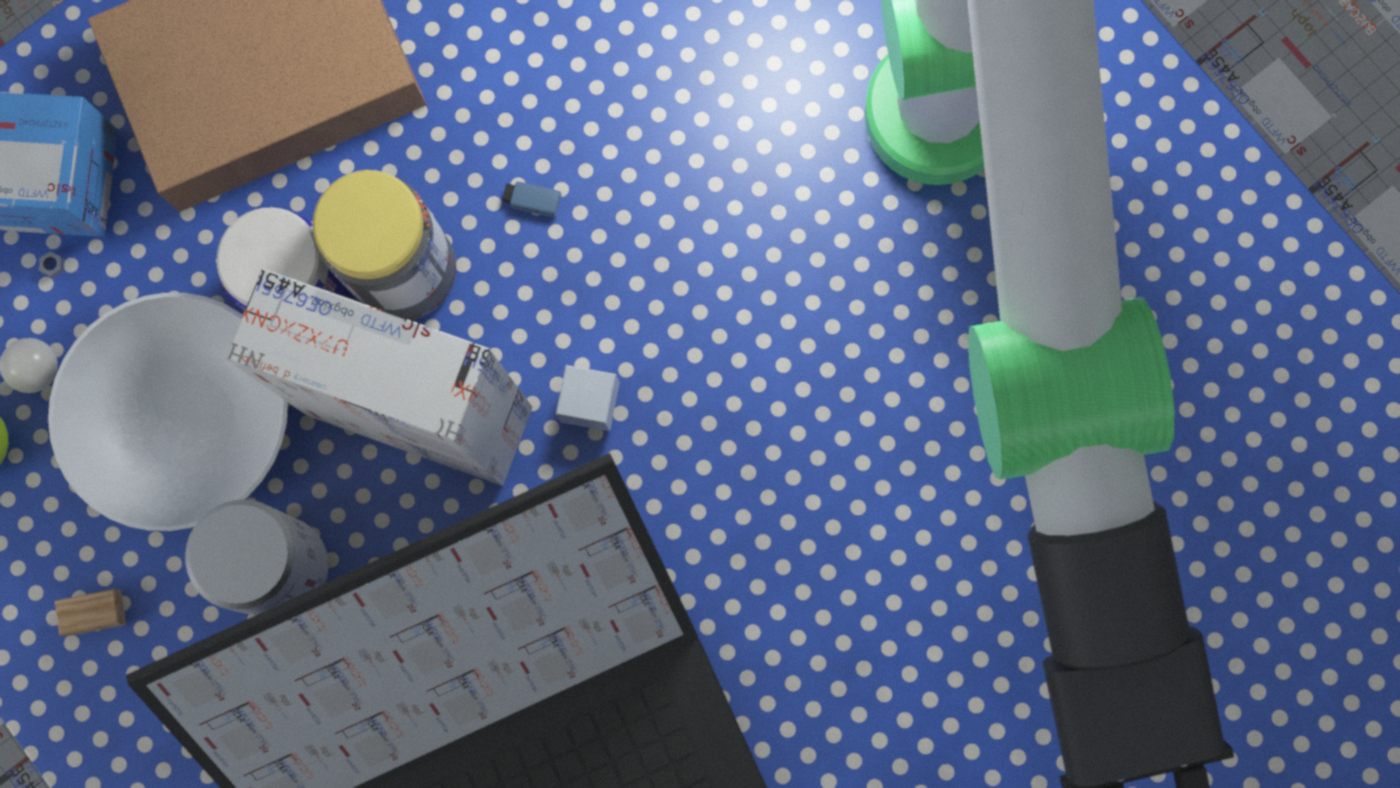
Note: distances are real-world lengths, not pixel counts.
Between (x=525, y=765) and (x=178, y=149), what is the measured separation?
19.94 inches

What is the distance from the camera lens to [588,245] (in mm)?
1489

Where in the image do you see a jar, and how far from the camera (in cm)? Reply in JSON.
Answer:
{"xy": [384, 244], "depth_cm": 134.8}

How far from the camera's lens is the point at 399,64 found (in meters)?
1.461

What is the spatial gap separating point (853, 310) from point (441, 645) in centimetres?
38.7

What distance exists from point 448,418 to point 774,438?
300 mm

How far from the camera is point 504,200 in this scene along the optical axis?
148.7 centimetres

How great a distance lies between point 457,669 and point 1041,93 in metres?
0.598

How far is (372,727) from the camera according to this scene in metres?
1.372

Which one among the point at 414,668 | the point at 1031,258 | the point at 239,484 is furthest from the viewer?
the point at 239,484

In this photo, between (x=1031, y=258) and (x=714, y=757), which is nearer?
(x=1031, y=258)

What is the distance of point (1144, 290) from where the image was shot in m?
1.466

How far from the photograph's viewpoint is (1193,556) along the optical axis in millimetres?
1433

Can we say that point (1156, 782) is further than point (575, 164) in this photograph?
No

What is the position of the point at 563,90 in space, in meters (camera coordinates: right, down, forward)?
(-0.102, -0.227, 1.510)

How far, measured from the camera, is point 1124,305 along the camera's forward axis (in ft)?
3.387

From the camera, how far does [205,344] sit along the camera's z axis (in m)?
1.475

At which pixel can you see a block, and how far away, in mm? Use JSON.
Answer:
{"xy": [587, 398], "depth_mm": 1432}

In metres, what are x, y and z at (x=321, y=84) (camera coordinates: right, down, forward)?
(-0.274, -0.224, 1.461)
